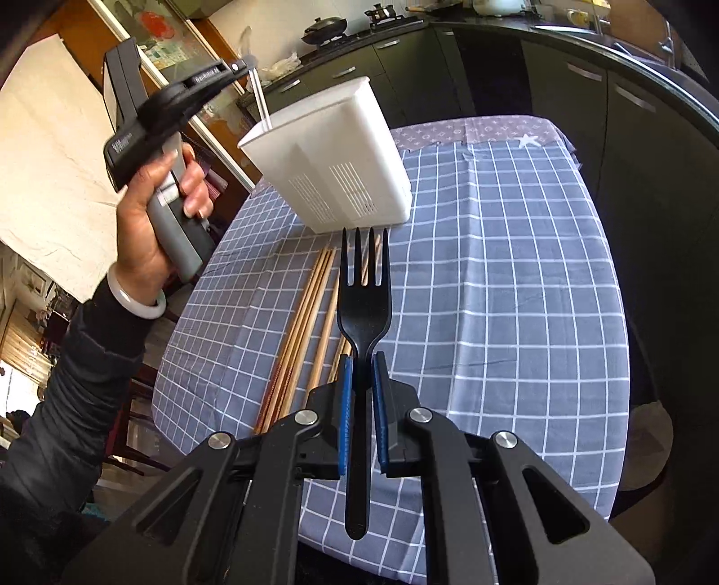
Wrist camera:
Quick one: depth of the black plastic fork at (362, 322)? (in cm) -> 12.6 centimeters
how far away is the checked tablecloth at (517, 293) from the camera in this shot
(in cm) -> 20.5 centimeters
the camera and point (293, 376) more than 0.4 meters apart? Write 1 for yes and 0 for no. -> 0
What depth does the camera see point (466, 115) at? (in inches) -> 57.9 inches
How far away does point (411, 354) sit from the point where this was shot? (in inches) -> 8.7 inches
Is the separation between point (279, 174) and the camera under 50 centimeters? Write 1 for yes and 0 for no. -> 1
